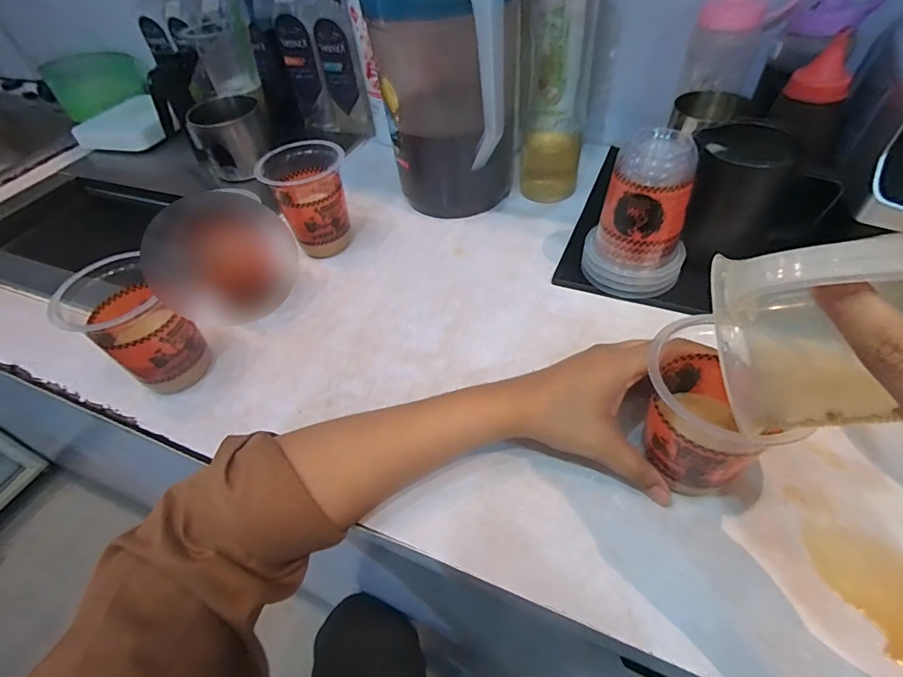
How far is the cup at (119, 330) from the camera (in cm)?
40.4
